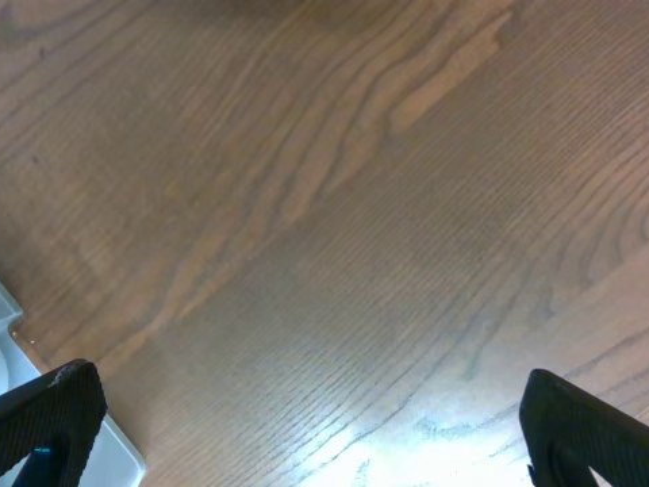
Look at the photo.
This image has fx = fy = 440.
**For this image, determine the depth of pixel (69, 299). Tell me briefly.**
Estimated at 34.9 centimeters.

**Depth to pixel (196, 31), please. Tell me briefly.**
Its depth is about 33.1 centimeters.

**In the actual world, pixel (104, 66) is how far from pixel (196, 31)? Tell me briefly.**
Around 7.9 centimeters.

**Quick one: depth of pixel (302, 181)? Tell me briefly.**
The depth is 33.5 centimeters.

